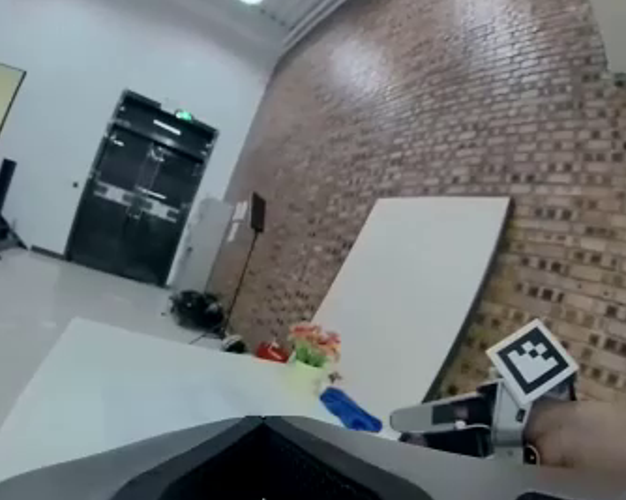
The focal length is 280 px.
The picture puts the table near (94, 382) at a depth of 0.38 metres.
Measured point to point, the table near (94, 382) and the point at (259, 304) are 2.55 metres apart.
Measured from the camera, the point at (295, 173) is 3.27 metres away.
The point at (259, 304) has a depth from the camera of 2.90 metres.
